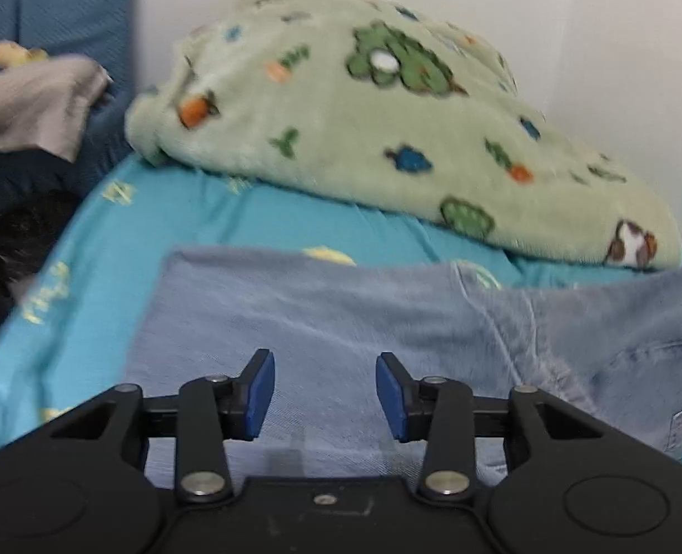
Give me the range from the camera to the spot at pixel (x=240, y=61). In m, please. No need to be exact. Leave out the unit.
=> 0.52
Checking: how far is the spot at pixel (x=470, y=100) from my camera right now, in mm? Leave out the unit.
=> 547
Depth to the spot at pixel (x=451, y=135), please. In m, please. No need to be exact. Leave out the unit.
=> 0.51
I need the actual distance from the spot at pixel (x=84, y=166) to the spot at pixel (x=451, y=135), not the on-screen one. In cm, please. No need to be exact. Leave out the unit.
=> 66
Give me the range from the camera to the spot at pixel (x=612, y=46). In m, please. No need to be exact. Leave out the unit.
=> 0.75
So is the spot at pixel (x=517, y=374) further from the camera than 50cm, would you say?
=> No.
